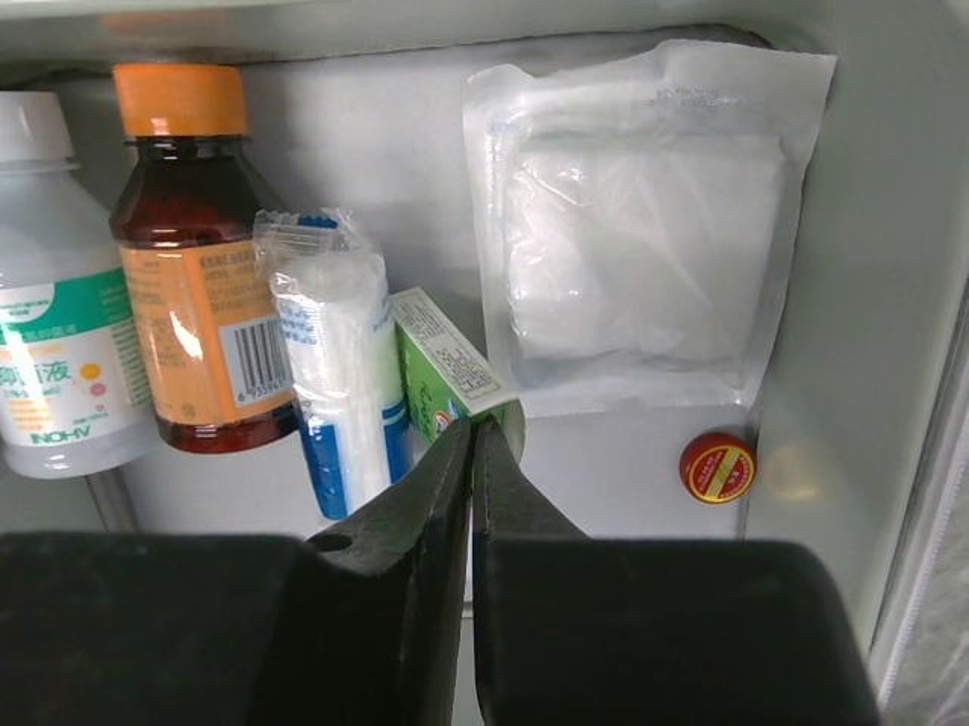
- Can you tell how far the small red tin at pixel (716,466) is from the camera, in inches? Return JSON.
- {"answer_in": 8.1}
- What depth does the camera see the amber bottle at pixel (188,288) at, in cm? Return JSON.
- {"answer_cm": 14.3}
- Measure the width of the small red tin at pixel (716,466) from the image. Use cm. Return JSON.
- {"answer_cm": 2.6}
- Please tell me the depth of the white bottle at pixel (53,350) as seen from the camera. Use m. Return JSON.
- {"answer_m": 0.150}
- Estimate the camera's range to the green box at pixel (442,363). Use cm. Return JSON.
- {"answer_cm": 15.2}
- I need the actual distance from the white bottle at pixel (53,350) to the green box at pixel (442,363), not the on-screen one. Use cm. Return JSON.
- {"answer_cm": 10.0}
